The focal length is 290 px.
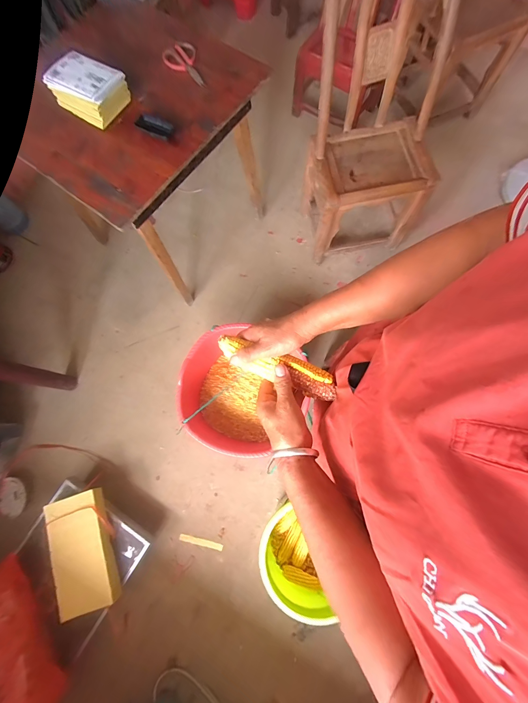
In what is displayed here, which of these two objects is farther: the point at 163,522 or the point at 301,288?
the point at 301,288

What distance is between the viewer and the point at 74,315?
1.460 metres

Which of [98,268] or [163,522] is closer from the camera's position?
[163,522]

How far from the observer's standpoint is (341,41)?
53.81 inches

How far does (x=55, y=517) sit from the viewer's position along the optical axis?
108.0cm

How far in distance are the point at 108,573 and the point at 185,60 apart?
1722 millimetres

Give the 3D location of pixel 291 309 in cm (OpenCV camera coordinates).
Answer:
(13.4, -20.7, 146.5)

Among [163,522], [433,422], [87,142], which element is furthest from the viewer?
[163,522]

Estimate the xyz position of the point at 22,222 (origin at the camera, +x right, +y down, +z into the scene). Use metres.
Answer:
(-1.262, -0.677, 1.537)

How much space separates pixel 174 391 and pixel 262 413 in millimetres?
1046

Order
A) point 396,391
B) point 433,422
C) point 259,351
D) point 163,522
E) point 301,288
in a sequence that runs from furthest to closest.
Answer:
point 301,288 → point 163,522 → point 259,351 → point 396,391 → point 433,422

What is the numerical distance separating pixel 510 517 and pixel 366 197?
1.161 m

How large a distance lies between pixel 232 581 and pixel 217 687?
0.334 meters

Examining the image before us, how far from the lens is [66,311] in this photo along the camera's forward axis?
1.464 meters

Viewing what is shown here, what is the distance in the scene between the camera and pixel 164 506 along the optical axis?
4.058 ft

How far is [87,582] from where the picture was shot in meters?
1.046

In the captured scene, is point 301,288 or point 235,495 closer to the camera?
point 235,495

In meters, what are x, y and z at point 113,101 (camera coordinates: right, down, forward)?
(-0.426, -0.711, 0.836)

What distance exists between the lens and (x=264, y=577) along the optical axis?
90.0 cm

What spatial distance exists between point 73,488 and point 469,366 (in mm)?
1431

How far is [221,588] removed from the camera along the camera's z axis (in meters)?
1.158

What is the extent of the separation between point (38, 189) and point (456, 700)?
2169 mm

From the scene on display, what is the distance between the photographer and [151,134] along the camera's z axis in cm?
84.5
